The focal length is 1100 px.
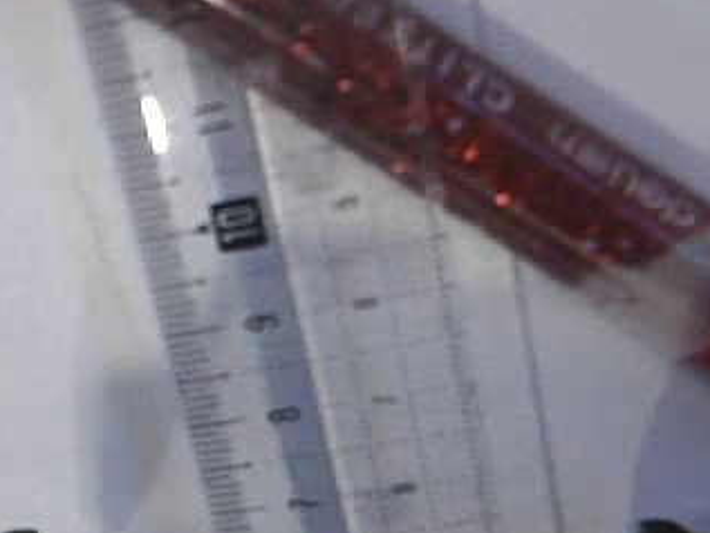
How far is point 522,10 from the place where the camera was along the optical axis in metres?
0.11

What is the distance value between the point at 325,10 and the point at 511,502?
59 mm

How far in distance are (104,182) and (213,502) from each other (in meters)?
0.04

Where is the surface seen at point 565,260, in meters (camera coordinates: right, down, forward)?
(0.020, -0.001, 0.107)

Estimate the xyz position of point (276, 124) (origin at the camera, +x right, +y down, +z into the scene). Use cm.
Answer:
(-0.7, -1.3, 10.4)

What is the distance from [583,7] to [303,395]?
0.154ft

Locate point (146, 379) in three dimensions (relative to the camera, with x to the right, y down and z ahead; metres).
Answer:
(-0.024, 0.013, 0.126)

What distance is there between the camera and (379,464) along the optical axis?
0.368 feet

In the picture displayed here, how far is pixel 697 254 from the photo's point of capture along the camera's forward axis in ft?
0.34

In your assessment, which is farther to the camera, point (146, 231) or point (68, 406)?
point (68, 406)

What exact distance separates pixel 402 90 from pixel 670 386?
0.147 ft

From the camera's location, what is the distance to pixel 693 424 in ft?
0.39

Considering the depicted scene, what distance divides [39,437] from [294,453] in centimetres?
3.6

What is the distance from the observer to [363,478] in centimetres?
11.2

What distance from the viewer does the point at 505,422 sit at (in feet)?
0.40

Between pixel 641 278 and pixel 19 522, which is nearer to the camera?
pixel 641 278

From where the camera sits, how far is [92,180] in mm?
120

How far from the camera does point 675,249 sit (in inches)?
4.14

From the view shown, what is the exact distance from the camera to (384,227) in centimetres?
10.6

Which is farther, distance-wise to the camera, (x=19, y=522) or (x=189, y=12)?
(x=19, y=522)
